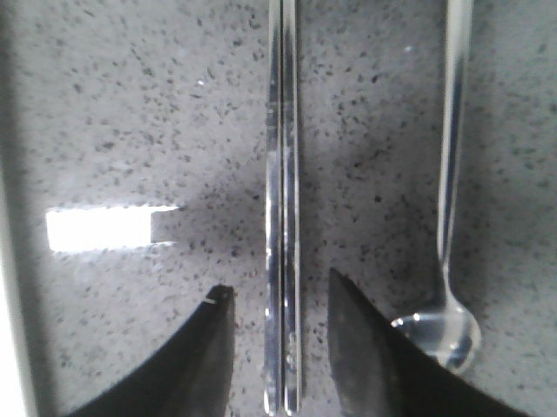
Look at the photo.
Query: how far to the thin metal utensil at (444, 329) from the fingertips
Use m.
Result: That's about 0.077 m.
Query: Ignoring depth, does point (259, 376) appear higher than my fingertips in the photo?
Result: No.
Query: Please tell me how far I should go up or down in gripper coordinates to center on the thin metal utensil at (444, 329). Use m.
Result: The gripper should go 0.032 m down.
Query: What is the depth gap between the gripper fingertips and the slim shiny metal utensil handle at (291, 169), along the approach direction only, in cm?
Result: 4.8 cm.
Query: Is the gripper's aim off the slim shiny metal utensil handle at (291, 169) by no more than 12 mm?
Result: No.
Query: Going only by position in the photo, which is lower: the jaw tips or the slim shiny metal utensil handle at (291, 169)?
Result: The jaw tips are lower in the photo.
